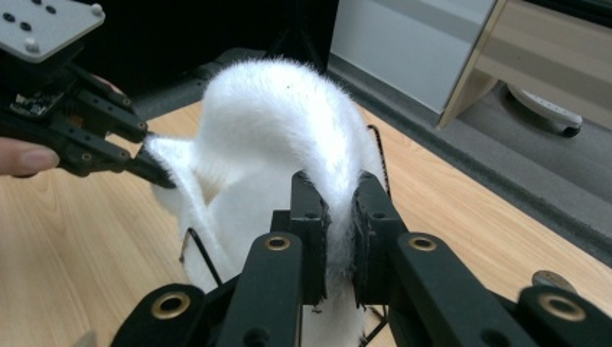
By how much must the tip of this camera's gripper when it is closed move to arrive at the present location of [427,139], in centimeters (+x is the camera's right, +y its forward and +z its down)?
(57.0, 136.8, -16.5)

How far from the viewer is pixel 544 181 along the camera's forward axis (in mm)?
1299

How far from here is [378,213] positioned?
0.080 meters

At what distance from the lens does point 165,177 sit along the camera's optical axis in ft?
0.777

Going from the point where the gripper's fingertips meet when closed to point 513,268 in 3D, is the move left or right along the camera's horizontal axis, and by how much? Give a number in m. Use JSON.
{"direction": "right", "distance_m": 0.236}

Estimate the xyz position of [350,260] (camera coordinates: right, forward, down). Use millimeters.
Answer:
(13, 91, 26)

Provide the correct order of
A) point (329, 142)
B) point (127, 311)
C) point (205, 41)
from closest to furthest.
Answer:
point (329, 142) → point (127, 311) → point (205, 41)

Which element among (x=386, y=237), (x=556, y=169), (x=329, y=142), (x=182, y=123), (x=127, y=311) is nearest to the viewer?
(x=386, y=237)

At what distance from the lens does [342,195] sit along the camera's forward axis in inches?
3.73

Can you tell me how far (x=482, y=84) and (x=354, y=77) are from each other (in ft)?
2.112

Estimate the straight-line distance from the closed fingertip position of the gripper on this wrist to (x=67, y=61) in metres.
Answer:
0.175

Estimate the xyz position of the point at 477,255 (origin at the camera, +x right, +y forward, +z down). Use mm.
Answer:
(206, 375, 98)

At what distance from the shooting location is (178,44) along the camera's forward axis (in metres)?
1.461

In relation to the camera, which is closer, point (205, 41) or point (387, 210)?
point (387, 210)

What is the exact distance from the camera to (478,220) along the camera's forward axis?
0.411 m

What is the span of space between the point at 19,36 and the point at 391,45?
1533 mm

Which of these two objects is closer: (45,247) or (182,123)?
(45,247)

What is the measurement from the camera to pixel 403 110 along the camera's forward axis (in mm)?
1561

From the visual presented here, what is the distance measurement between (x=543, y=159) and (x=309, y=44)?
117.9 cm

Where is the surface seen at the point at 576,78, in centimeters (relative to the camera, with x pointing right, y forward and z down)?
(91.1, 104.6, -31.7)

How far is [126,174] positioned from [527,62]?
132.3 cm

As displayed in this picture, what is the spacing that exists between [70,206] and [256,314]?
1.431 ft

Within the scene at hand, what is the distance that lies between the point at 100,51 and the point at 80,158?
4.408ft

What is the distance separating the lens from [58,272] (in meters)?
0.326

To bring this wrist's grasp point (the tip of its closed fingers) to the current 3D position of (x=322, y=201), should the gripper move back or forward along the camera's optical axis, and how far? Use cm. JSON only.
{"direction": "back", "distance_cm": 2.0}

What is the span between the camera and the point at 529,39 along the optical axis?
42.81 inches

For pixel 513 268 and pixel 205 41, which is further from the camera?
pixel 205 41
